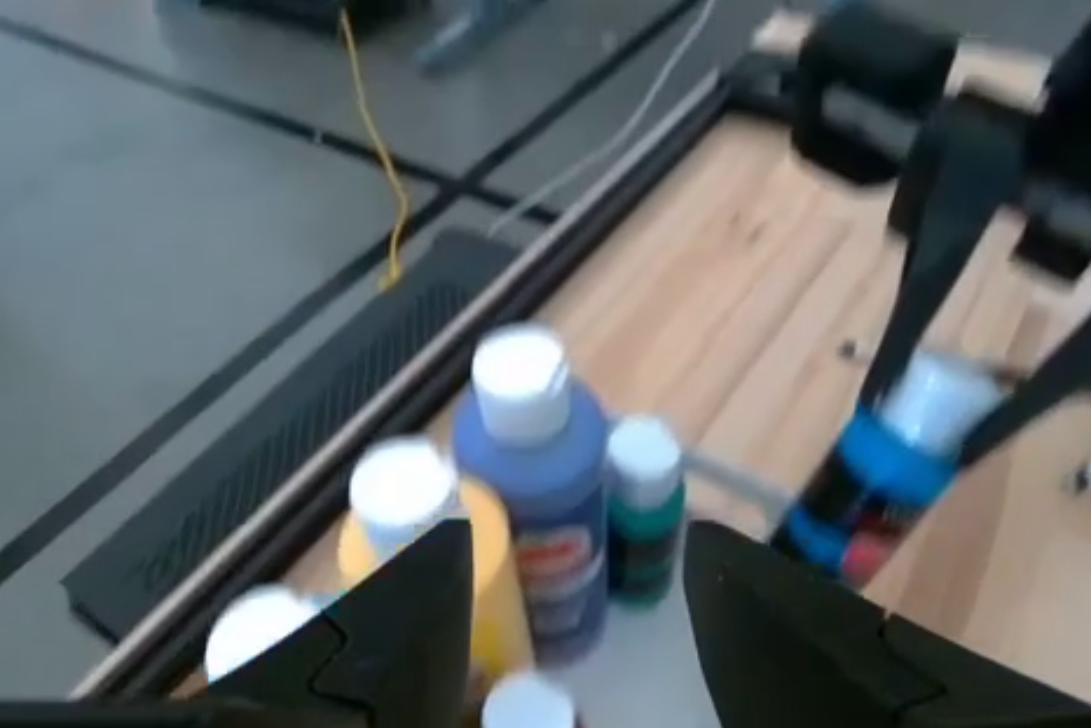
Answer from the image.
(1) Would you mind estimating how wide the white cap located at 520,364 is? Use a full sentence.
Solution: For the white cap located at 520,364, the width is 28 mm.
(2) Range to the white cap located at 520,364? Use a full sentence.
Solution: From the lens, the white cap located at 520,364 is about 218 mm away.
